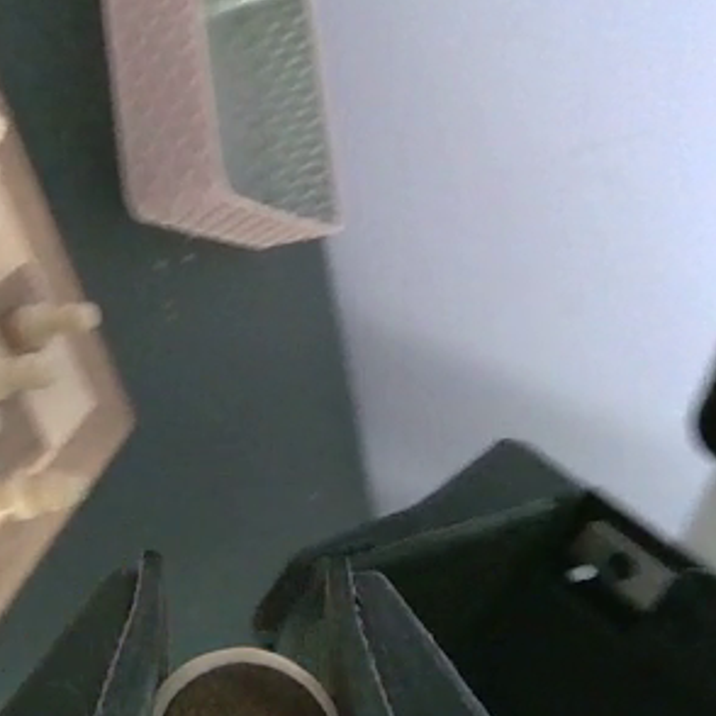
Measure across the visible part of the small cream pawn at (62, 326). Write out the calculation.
True span ≈ 3.1 cm
Endpoints: (8, 326), (96, 326)
Apparent span = 96 - 8 = 88 px
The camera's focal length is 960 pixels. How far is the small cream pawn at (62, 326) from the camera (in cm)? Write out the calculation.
Distance = focal length × true span / apparent span = 960 × 3.1 / 88 = 33.8 cm
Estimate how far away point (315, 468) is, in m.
0.63
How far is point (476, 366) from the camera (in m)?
0.73
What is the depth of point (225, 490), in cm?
50.6
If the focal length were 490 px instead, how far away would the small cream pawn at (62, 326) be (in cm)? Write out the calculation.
Distance = focal length × true span / apparent span = 490 × 3.1 / 88 = 17.3 cm
